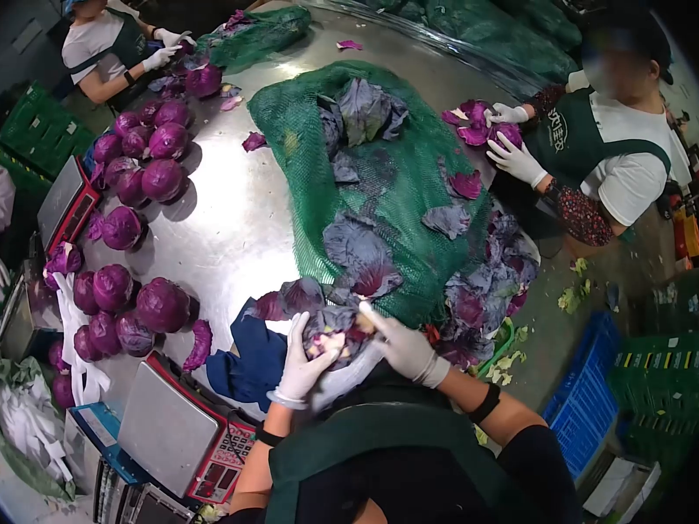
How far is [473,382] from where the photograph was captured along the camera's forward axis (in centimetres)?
35.7

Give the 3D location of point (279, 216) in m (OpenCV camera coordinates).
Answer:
(-0.158, -0.105, 0.591)

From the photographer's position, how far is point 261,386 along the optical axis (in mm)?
468

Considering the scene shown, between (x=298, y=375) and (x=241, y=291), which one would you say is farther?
(x=241, y=291)

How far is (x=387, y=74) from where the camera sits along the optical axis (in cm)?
61.5

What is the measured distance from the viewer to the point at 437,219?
58.6 centimetres

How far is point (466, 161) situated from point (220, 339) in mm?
741

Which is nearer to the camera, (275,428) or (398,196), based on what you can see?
(275,428)

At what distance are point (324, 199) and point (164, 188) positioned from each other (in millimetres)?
391

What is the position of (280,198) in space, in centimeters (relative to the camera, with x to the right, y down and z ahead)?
(-16.1, -15.1, 60.6)

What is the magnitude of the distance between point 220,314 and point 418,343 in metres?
0.415

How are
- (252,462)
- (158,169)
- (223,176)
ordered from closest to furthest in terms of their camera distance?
(252,462), (158,169), (223,176)

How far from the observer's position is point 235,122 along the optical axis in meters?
0.645

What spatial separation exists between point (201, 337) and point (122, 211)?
372 millimetres

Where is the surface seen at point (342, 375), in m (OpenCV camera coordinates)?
(-0.011, 0.236, 0.525)

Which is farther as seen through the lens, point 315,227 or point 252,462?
point 315,227

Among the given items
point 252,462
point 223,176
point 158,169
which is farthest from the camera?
point 223,176

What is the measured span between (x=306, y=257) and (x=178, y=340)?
0.371 metres

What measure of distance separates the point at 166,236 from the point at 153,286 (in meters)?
0.186

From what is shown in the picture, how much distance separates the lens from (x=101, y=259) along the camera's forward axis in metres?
0.558

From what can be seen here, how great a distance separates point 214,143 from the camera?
0.625 m

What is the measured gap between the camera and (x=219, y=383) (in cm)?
47.2

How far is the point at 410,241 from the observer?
0.560 m
